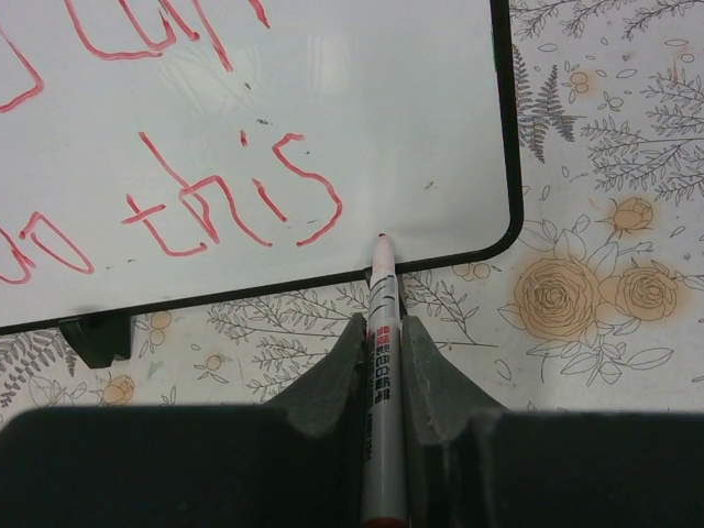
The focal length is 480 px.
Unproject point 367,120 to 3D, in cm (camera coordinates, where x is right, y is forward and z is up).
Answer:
(0.6, 17.5, 5.3)

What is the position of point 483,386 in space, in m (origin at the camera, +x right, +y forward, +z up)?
(0.062, 0.219, -0.058)

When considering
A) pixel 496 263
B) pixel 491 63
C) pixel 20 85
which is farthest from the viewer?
pixel 496 263

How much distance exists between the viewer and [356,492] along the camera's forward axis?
8.7 centimetres

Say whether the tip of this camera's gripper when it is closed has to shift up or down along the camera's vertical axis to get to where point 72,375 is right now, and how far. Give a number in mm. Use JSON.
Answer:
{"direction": "down", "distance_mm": 43}

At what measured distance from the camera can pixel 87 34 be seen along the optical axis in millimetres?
167

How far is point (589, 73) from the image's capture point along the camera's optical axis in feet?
0.822

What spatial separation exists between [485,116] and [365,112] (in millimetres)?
43

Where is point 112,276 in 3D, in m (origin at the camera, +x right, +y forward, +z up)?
(-0.115, 0.239, -0.006)

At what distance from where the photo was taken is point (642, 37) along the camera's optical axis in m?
0.248

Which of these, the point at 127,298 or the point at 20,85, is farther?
the point at 127,298

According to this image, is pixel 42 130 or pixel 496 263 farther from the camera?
pixel 496 263

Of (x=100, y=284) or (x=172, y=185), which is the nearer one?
(x=172, y=185)

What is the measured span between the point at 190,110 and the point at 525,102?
0.175 meters

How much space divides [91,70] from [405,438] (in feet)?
0.543

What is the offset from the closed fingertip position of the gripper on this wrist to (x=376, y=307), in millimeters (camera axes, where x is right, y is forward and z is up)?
(-3, 4, 6)

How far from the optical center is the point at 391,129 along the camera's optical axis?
176mm

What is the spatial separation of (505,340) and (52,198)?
0.693 ft

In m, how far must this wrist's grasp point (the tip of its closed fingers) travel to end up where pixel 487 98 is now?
0.088

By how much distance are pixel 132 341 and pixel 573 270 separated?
0.787ft

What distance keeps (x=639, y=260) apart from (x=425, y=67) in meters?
0.141

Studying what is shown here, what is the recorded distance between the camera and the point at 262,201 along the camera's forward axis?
0.665ft

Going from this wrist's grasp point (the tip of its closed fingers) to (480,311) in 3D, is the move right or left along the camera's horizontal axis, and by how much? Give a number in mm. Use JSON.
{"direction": "right", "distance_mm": 52}

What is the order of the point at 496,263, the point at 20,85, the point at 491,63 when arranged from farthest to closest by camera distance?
the point at 496,263, the point at 20,85, the point at 491,63

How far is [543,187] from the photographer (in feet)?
0.784

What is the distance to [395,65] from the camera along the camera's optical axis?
0.530 feet

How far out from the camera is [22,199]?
0.704 ft
